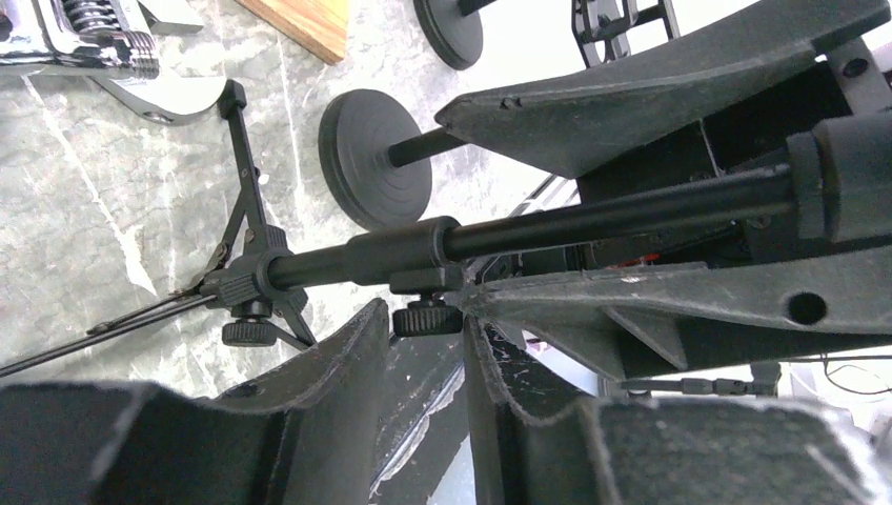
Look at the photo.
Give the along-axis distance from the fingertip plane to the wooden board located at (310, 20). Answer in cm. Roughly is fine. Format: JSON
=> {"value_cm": 23}
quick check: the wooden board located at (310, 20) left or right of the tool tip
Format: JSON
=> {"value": "left"}
